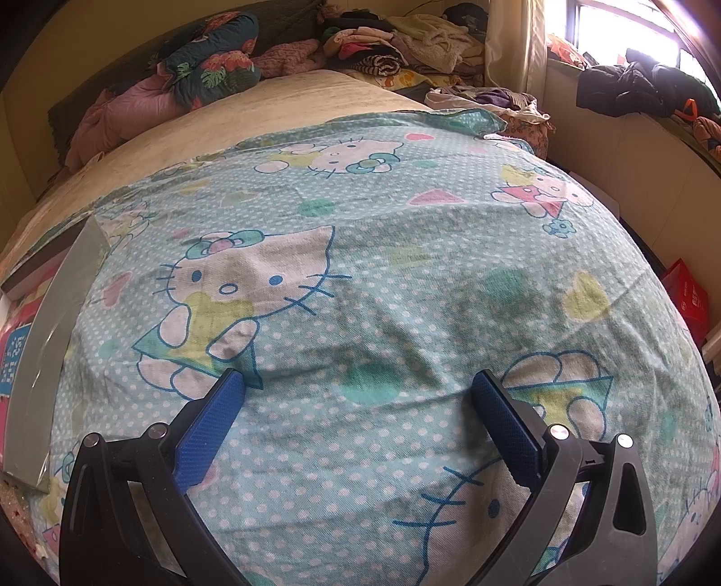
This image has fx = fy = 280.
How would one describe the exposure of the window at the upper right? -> Overexposed and bright white
Report the depth value at the sheet at <406, 280>. Measure in cm. Number only. -> 12.7
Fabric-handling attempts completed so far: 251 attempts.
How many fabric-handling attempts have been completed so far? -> A total of 251 attempts have been completed so far.
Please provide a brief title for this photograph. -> Cartoon cat bedsheet before a gripper
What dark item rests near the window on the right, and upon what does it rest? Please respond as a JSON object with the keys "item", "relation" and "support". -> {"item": "dark bundled garment", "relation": "on", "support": "window ledge"}
